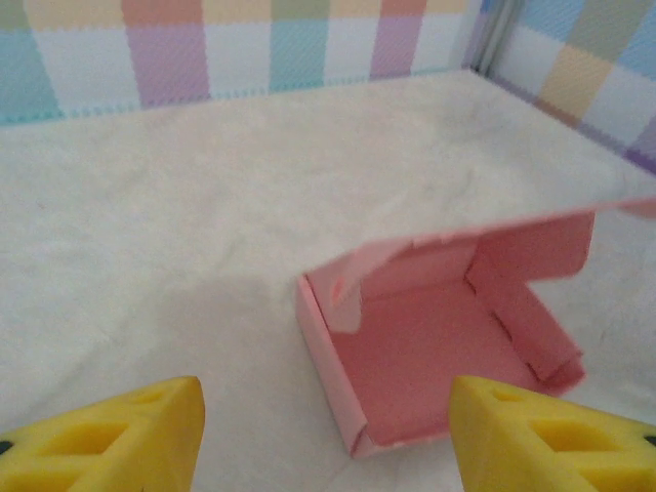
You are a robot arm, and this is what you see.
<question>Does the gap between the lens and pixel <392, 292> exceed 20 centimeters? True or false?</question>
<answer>true</answer>
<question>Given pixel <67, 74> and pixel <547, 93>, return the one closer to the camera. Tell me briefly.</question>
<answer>Between pixel <67, 74> and pixel <547, 93>, the one that comes first in depth is pixel <67, 74>.</answer>
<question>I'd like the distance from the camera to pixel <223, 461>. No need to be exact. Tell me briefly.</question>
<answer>Pixel <223, 461> has a depth from the camera of 22 centimeters.</answer>
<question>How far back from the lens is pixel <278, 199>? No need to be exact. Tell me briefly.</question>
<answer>In camera coordinates, pixel <278, 199> has a depth of 38 centimeters.</answer>
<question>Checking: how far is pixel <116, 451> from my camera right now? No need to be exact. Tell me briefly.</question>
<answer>The camera is separated from pixel <116, 451> by 6 centimeters.</answer>
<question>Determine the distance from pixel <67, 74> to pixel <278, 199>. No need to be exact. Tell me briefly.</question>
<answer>The direct distance between pixel <67, 74> and pixel <278, 199> works out to 28 centimeters.</answer>
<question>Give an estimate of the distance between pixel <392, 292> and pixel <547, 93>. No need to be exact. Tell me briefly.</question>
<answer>The Euclidean distance from pixel <392, 292> to pixel <547, 93> measures 58 centimeters.</answer>
